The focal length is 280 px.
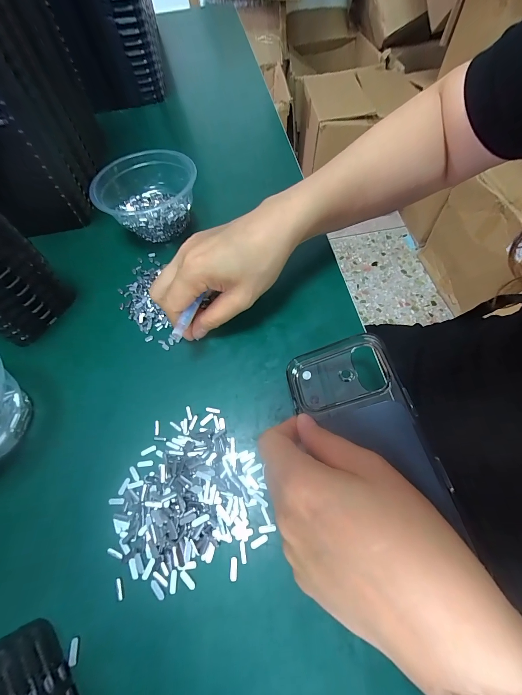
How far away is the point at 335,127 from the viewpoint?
109.5cm

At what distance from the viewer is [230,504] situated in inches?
7.49

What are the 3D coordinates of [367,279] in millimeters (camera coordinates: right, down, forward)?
(479, -303, 1241)

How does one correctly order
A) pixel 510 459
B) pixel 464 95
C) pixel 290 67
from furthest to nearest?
pixel 290 67
pixel 510 459
pixel 464 95

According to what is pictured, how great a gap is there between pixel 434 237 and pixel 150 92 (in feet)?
3.755

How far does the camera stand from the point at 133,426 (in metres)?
0.228

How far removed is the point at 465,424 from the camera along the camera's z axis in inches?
14.93

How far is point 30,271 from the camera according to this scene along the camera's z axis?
244mm

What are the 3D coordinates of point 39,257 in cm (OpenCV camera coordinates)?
(-20.3, -8.2, 25.3)

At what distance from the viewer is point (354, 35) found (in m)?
1.699

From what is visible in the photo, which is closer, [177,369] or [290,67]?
[177,369]

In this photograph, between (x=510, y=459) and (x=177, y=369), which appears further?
(x=510, y=459)

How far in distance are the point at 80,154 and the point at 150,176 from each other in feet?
0.347

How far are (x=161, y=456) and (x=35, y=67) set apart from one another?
16.29 inches

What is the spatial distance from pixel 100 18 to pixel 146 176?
299 millimetres

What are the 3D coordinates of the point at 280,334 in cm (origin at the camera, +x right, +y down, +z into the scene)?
(1.8, -1.2, 25.7)

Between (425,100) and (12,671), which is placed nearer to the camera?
(12,671)

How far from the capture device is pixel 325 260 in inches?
11.71

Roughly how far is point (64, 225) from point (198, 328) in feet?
0.798

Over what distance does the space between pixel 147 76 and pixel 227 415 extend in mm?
571

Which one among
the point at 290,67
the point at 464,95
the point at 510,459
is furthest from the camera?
the point at 290,67

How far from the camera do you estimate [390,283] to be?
123.1 centimetres

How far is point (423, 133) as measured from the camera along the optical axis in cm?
23.4
